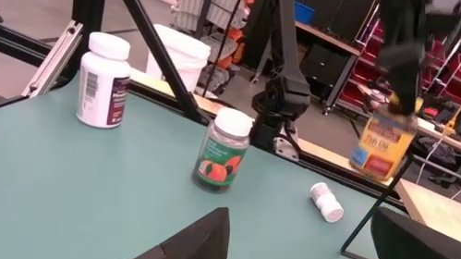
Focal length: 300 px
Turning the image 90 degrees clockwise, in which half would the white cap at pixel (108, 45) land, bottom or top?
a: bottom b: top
b
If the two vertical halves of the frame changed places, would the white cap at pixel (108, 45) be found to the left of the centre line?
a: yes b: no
b
